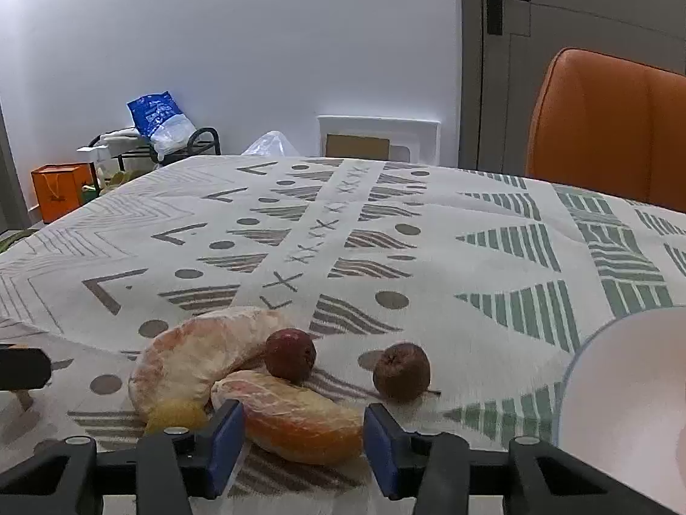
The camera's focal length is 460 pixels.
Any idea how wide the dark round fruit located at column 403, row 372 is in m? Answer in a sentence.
I'd say 0.025 meters.
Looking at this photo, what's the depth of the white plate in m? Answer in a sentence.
I'd say 0.149 meters.
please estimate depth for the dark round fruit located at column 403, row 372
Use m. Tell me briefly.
Close to 0.184 meters.
